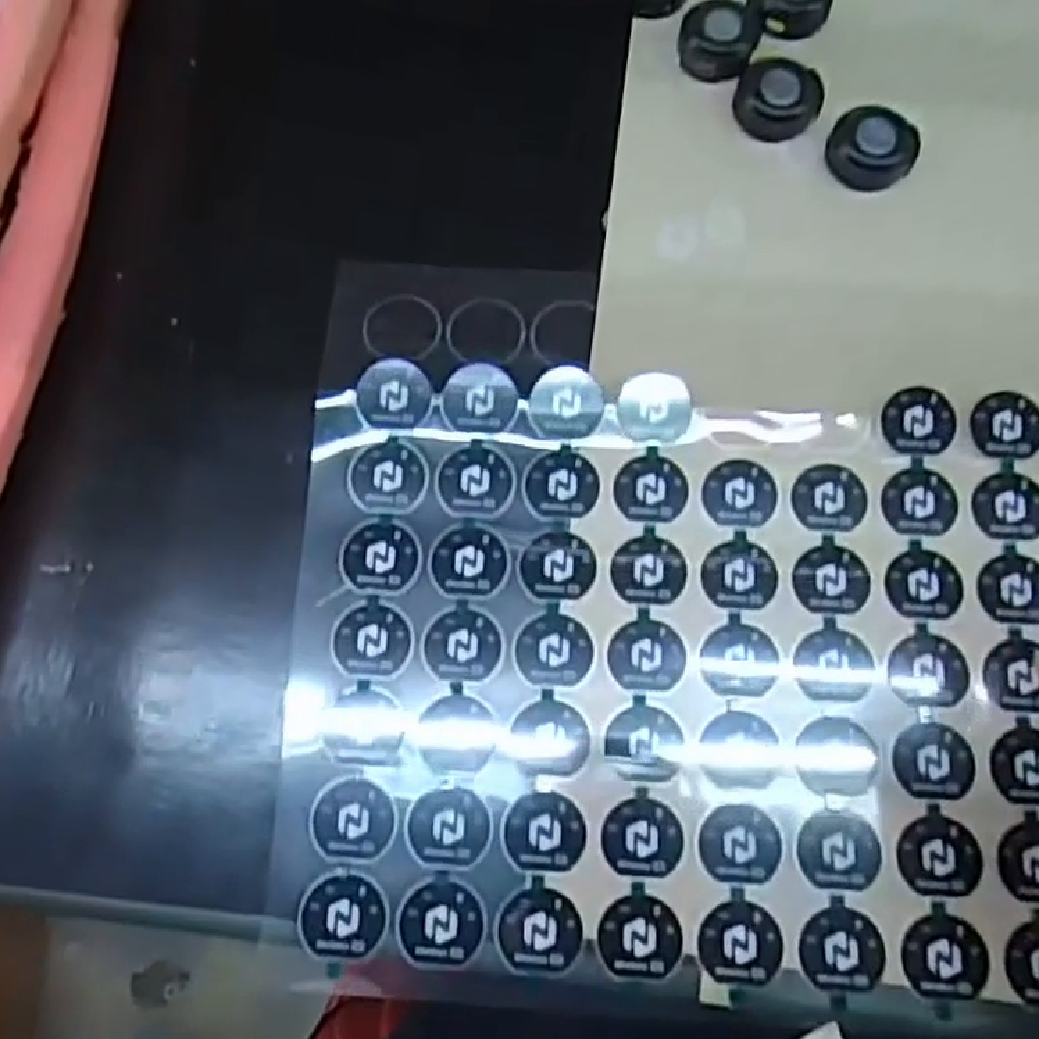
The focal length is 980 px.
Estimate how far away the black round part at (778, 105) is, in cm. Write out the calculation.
Edges: (732, 98), (823, 98)
Physical size ~ 3.3 cm
Size in pixels = 823 - 732 = 91 px
Depth = focal length * physical size / size in pixels = 980 * 3.3 / 91 = 35.5 cm
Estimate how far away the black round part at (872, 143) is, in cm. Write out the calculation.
Edges: (825, 148), (920, 148)
Physical size ~ 3.4 cm
Size in pixels = 920 - 825 = 95 px
Depth = focal length * physical size / size in pixels = 980 * 3.4 / 95 = 35.1 cm
